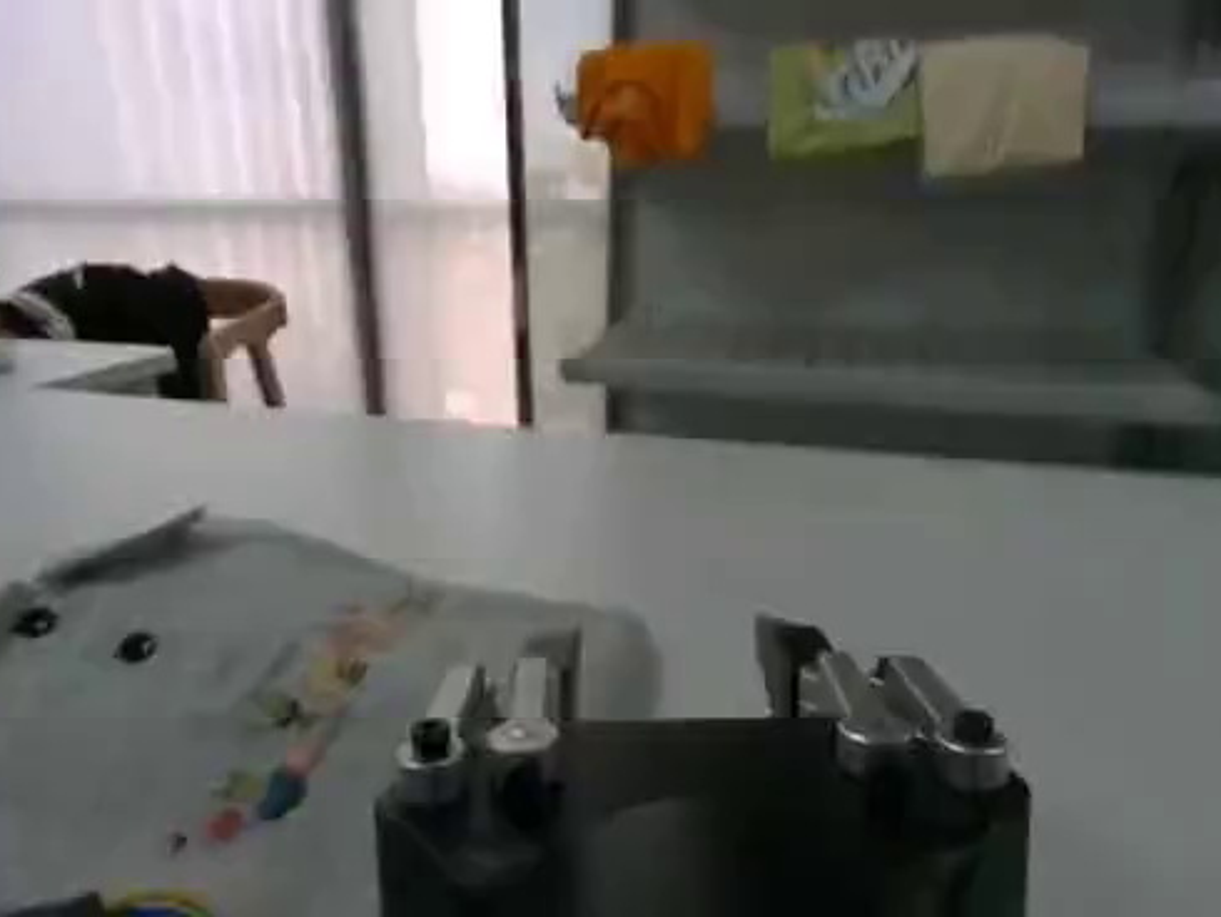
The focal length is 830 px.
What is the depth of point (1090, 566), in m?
0.45
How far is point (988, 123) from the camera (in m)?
1.00
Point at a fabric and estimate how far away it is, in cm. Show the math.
Location: (1007, 80)
Edge pixels: (924, 109), (1086, 99)
Size in pixels = √((1086 − 924)² + (109 − 99)²) = 162 px
Real size ≈ 18.7 cm
Distance = focal length × real size / size in pixels = 830 × 18.7 / 162 = 95.8 cm
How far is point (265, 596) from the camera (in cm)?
37.8
